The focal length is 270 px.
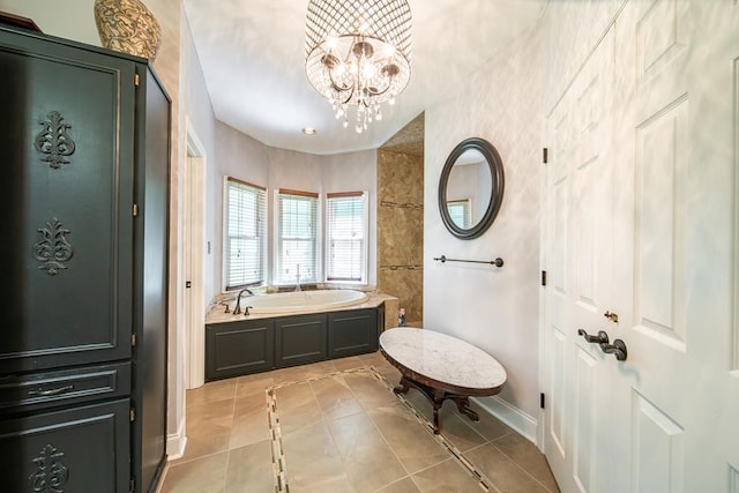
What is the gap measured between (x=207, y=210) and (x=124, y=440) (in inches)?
84.0

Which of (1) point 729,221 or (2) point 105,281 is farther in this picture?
(2) point 105,281

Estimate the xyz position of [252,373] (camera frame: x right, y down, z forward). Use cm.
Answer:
(-119, 129, 274)

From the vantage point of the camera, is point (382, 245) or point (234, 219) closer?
point (234, 219)

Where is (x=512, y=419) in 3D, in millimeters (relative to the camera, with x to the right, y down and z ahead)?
(1018, 1237, 1922)

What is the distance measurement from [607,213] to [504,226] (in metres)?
1.01

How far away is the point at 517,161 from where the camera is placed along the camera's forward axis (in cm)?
191

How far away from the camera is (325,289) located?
14.1ft

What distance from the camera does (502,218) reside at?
2.03 metres

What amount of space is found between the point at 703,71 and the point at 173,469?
8.84 feet

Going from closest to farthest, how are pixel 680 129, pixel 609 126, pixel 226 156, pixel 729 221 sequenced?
pixel 729 221
pixel 680 129
pixel 609 126
pixel 226 156

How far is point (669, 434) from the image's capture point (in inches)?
28.4

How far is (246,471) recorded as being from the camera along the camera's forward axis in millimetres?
1519

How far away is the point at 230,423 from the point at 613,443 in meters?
2.20

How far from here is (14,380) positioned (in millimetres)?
951

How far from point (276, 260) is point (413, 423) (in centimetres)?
295

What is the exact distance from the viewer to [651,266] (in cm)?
80

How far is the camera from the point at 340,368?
286 centimetres

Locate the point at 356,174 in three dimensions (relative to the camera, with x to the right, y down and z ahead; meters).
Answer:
(-0.21, -1.14, 4.29)

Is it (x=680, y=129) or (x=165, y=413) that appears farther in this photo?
(x=165, y=413)

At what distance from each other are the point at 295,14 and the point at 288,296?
10.3ft

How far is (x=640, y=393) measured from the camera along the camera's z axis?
84 centimetres

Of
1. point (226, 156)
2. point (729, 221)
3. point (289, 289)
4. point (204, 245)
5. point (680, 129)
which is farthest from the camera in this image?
point (289, 289)
